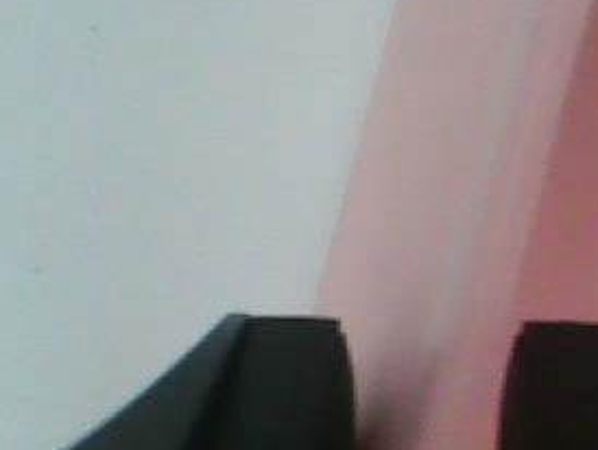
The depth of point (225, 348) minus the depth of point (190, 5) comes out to -80 millimeters.
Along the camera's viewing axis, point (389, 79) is 183 millimeters out.
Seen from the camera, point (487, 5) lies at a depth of 176 millimeters.
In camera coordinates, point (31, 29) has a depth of 193 millimeters.
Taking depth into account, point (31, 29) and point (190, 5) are 29 millimeters apart.
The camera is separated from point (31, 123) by 196 millimeters.
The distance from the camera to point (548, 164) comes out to 187 millimeters.
